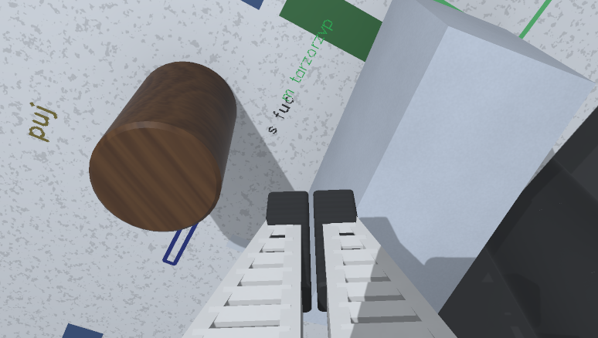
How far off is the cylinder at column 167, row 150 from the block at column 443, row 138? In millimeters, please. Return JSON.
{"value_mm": 79}

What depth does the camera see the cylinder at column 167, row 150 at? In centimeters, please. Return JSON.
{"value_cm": 13.7}

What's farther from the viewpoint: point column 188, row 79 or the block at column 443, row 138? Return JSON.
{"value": "point column 188, row 79"}

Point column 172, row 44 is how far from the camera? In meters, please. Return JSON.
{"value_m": 0.179}

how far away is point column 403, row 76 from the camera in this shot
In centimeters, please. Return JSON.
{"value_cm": 13.9}

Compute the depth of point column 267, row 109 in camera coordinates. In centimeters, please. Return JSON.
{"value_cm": 19.4}

